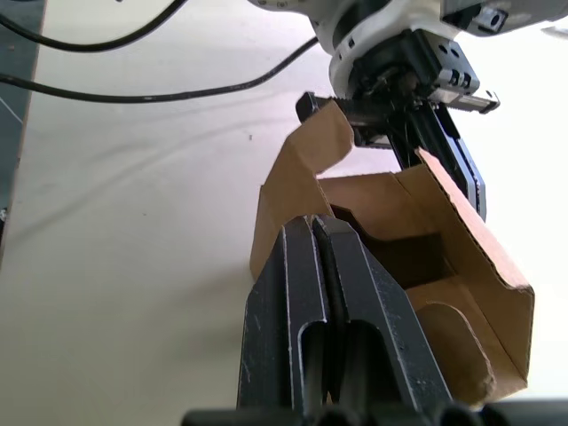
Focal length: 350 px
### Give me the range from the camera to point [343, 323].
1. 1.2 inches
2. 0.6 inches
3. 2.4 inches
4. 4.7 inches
3.

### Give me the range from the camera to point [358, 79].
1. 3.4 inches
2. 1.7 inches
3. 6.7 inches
3.

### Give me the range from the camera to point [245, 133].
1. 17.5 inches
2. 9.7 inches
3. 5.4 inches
2.

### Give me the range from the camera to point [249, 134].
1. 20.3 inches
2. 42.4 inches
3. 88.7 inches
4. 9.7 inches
4.

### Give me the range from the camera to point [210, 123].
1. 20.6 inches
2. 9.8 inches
2.

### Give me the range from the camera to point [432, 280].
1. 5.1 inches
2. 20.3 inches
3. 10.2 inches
1.

